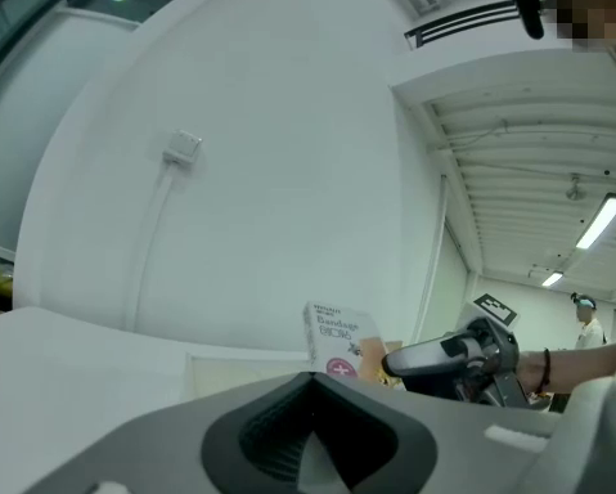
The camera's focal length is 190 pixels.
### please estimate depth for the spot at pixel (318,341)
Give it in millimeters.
159

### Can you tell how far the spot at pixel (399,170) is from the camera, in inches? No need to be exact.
47

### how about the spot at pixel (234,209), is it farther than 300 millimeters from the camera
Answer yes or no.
yes

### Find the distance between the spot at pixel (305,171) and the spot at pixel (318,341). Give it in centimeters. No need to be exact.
69

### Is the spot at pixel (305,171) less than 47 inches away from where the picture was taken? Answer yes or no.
yes

